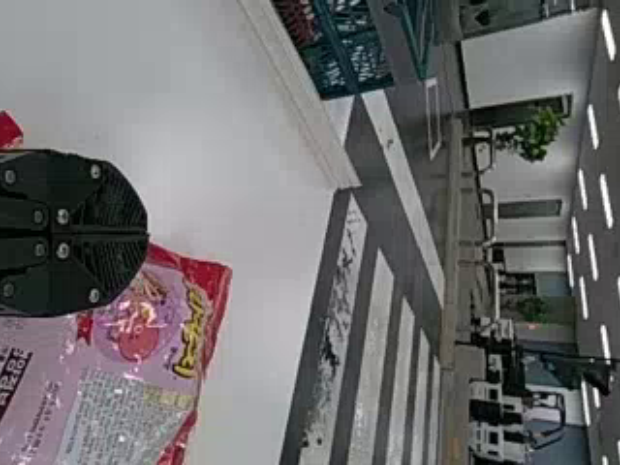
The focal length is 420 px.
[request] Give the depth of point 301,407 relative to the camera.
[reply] About 217.4 centimeters.
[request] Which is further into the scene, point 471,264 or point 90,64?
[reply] Point 471,264.
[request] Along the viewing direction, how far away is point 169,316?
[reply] About 26.2 centimeters.
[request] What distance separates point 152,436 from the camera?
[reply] About 25.1 centimeters.
